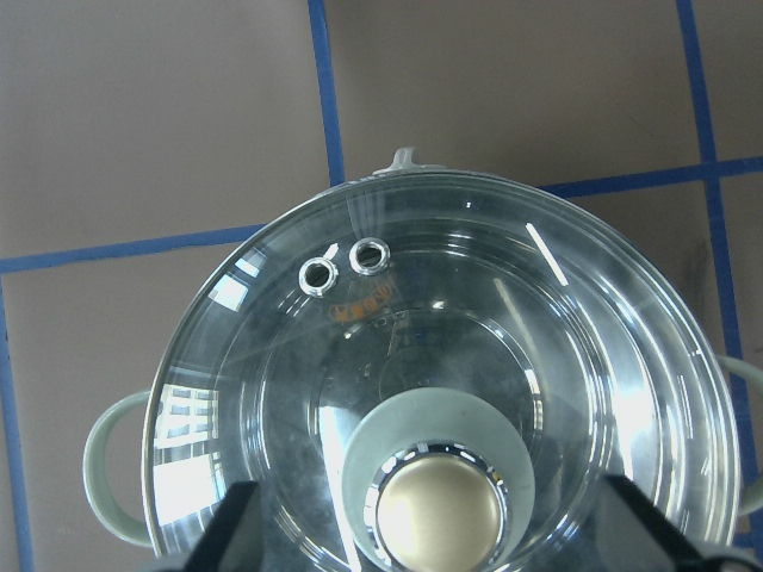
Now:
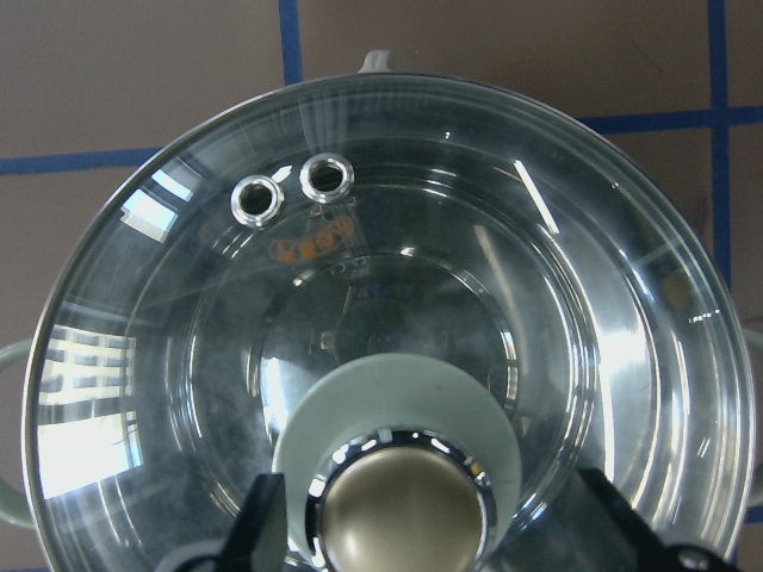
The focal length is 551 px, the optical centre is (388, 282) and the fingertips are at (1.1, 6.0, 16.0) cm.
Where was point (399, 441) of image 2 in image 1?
[434, 452]
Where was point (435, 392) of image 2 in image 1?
[462, 416]
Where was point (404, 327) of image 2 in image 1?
[439, 368]
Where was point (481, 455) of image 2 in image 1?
[500, 466]
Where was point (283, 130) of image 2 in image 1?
[334, 219]
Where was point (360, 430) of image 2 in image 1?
[403, 446]
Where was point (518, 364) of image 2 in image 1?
[541, 396]
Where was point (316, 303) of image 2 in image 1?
[365, 351]
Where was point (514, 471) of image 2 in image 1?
[528, 479]
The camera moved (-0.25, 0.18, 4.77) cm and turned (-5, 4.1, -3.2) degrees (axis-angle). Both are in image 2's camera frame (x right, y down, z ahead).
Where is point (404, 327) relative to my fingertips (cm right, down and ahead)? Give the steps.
Match in image 1: (439, 368)
Lens distortion: small
Corrected for the turn = (439, 368) rotated by (5, -4.1, 3.2) degrees = (396, 321)
Parallax in x = 396 - 404 = -8 px, too small to triangulate
Depth ≈ 26.0 cm
Right of the camera = (x - centre x) * depth / focal length = (404 - 388) * 26.0 / 551 = 0.8 cm
Down from the camera = (y - centre y) * depth / focal length = (327 - 282) * 26.0 / 551 = 2.1 cm
Offset = (right, down, depth) - fingertips = (0.8, 2.1, 26.0) - (1.1, 6.0, 16.0) = (-0.3, -3.9, 10.0) cm
Is that point where the fingertips would close? no
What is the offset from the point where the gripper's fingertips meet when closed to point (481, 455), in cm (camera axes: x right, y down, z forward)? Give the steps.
Match in image 1: (500, 466)
Lens distortion: small
Corrected for the turn = (500, 466) rotated by (5, -4.1, 3.2) degrees = (448, 417)
Parallax in y = 417 - 455 = -38 px
Pixels from centre = 417 - 282 = 135 px
Depth = (focal length * move down - pixels from centre * move ahead) / parallax = (551 * 0.18 - 135 * 4.77) / (-38) = (99.18 - 643.95) / (-38) = -544.77 / (-38) = 14.3 cm
Right of the camera = (x - centre x) * depth / focal length = (481 - 388) * 14.3 / 551 = 2.4 cm
Down from the camera = (y - centre y) * depth / focal length = (455 - 282) * 14.3 / 551 = 4.5 cm
Offset = (right, down, depth) - fingertips = (2.4, 4.5, 14.3) - (1.1, 6.0, 16.0) = (1.3, -1.5, -1.7) cm
Is that point where the fingertips would close? maybe
